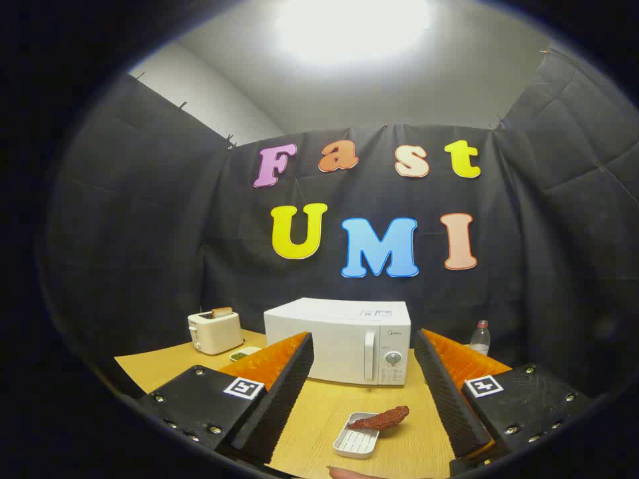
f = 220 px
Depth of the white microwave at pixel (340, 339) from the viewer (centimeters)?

48.0 centimetres

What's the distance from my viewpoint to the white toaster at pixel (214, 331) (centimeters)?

64.9 centimetres

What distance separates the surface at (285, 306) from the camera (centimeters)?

65.5 centimetres

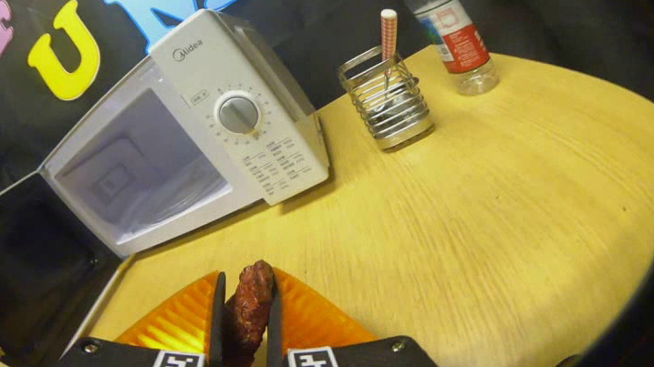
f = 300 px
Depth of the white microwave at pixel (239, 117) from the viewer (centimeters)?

26.0 centimetres

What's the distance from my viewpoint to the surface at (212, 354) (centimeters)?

7.3 centimetres

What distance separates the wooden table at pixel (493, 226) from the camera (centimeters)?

17.2 centimetres

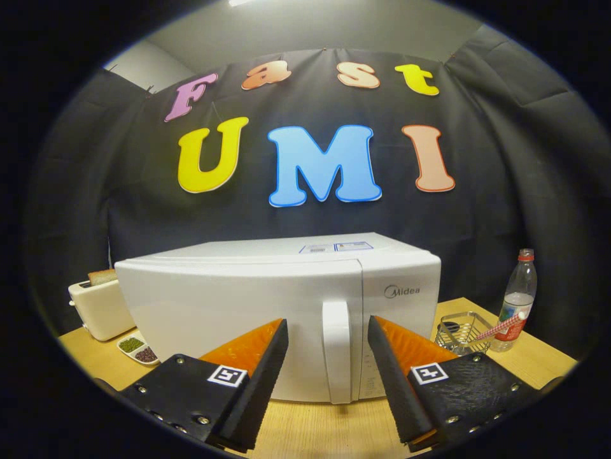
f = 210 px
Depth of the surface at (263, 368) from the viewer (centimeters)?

7.9 centimetres

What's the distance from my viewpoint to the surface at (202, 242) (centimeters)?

62.1 centimetres

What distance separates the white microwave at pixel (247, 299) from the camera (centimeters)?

16.1 centimetres

